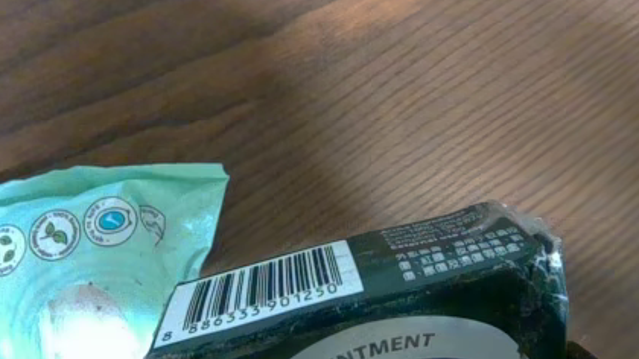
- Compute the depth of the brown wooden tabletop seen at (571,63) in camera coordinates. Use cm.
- 20.0 centimetres, roughly.
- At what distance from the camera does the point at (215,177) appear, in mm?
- Roughly 161 millimetres.
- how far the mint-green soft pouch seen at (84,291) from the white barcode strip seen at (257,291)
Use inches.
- Roughly 3.4 inches.
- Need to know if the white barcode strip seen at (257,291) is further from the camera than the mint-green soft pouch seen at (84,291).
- No.
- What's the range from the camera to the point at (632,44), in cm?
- About 20.4 centimetres from the camera.
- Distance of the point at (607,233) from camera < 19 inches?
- Yes.
